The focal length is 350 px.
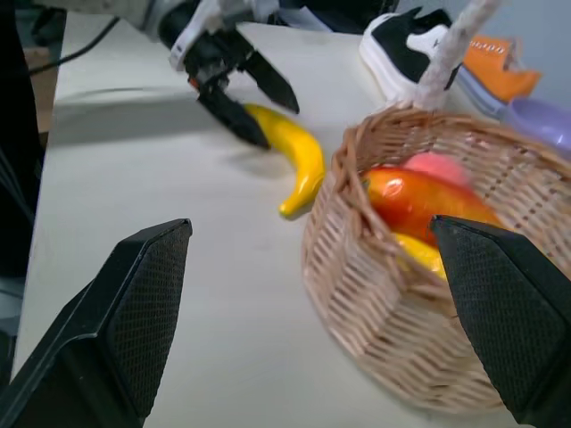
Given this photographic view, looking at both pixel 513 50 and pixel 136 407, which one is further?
pixel 513 50

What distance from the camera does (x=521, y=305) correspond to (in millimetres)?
66

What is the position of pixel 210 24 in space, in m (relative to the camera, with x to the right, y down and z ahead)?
(-0.056, -0.150, 0.277)

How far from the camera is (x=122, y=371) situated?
61 millimetres

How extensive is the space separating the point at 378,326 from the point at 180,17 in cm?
28.0

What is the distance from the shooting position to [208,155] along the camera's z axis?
1.101 ft

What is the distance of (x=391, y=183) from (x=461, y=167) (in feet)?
0.377

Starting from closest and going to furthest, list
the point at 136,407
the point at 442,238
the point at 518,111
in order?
the point at 136,407, the point at 442,238, the point at 518,111

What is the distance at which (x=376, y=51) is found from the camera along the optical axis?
1.722ft

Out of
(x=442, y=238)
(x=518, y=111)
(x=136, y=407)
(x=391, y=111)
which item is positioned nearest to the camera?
(x=136, y=407)

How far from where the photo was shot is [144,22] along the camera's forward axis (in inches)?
11.82

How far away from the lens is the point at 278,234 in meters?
0.292

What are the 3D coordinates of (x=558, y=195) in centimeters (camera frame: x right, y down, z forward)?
(20.3, -1.3, 25.3)

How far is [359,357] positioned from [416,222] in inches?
3.57

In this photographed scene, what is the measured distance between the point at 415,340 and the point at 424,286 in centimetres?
3.9

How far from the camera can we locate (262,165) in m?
0.344

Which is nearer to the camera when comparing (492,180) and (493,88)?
(492,180)

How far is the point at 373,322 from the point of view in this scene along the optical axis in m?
0.196

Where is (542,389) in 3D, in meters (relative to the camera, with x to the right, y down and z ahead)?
(0.047, 0.031, 0.062)

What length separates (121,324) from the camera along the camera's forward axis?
61mm

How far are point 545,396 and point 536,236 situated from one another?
0.257 metres

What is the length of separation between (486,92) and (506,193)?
0.332 metres

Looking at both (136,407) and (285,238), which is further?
(285,238)
